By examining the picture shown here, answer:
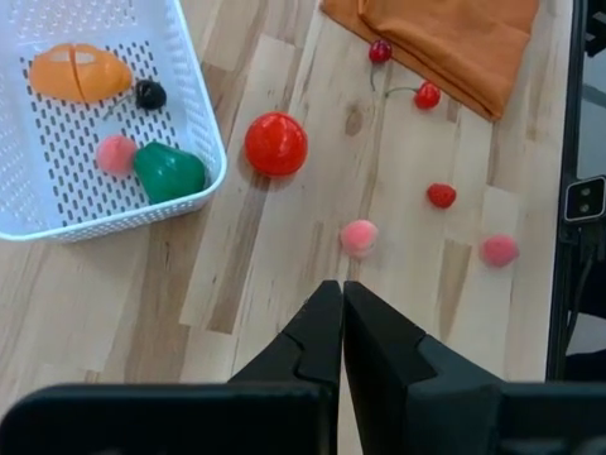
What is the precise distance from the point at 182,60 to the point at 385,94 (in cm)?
20.9

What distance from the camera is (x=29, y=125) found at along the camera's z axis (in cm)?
32.9

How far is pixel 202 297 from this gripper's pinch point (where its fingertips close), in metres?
0.253

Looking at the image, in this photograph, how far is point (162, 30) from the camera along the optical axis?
0.341 meters

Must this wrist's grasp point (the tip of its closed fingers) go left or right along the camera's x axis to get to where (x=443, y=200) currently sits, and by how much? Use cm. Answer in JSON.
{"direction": "right", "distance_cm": 12.6}

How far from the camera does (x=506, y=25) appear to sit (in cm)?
47.3

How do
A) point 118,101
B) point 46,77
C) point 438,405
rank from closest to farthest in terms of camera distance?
point 438,405 < point 46,77 < point 118,101

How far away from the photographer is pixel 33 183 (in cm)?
31.9

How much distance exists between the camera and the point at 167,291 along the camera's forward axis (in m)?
0.335

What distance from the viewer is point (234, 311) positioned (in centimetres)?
34.5

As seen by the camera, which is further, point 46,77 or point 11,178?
point 46,77

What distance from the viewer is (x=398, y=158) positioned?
0.409m

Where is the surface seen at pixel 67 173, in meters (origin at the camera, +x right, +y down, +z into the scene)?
(-0.190, -0.043, 0.331)

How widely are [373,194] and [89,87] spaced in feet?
0.851

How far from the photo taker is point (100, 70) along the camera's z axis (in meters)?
0.326

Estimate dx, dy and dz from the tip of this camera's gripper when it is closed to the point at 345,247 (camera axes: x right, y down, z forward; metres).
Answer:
(0.026, -0.002, 0.263)

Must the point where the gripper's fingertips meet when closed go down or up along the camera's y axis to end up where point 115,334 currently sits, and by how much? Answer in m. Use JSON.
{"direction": "down", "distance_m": 0.063}

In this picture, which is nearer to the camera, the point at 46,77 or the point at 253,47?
the point at 46,77

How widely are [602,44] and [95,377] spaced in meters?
0.930

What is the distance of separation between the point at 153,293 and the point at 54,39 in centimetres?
22.9

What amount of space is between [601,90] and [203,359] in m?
1.957

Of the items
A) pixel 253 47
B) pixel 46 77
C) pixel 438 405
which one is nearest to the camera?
pixel 438 405

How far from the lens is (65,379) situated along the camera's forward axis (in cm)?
30.6

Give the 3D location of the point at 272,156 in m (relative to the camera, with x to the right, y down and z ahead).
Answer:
(-0.026, -0.059, 0.342)

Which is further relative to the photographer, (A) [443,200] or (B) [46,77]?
(A) [443,200]

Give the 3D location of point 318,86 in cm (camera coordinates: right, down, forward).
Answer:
(1.6, -13.8, 40.2)

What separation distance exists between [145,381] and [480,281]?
0.321 meters
